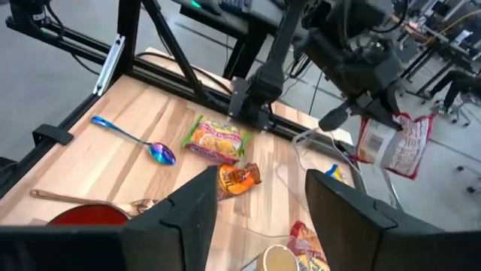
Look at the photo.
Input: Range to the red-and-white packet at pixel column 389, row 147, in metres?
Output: Approx. 0.402 m
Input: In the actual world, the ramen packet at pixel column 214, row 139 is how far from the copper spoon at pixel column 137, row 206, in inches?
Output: Approx. 8.7 in
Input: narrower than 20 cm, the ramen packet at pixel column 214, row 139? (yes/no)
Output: Yes
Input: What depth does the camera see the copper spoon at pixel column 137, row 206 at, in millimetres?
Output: Approx. 421 mm
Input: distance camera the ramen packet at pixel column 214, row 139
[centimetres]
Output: Approx. 57.0 cm
